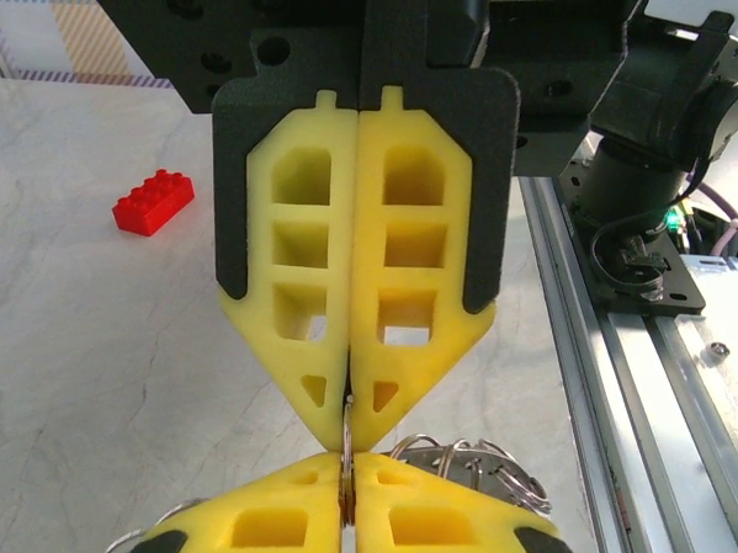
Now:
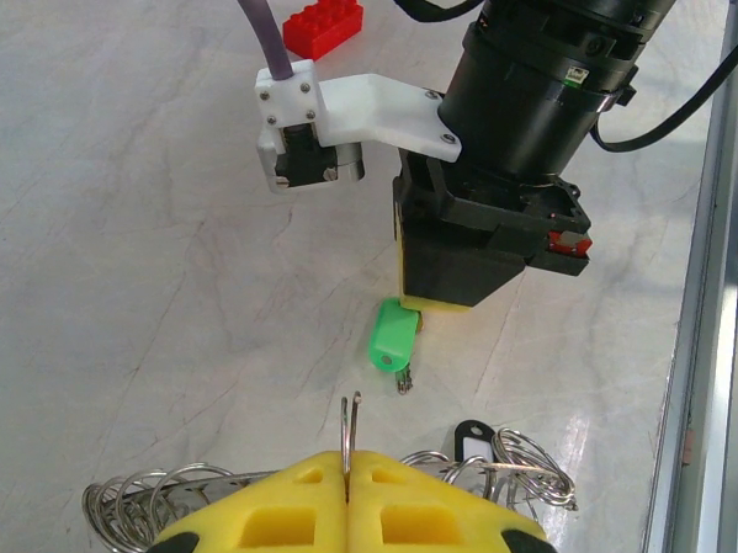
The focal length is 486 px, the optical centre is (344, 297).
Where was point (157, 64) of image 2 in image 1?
out of view
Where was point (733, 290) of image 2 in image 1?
[598, 335]
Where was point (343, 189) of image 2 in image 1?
[199, 347]
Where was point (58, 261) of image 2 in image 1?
out of view
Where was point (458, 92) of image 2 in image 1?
moved
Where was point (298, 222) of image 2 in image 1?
[154, 397]
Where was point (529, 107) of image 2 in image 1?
moved
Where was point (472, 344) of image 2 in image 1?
hidden
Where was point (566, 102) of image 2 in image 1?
moved
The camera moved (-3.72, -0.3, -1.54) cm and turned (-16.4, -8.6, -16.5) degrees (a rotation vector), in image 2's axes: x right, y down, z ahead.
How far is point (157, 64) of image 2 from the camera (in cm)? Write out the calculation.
Match in image 1: out of view, so can't triangulate
Estimated depth: about 36.5 cm
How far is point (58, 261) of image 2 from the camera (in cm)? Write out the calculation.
Match in image 1: out of view, so can't triangulate
Estimated depth: about 27.4 cm
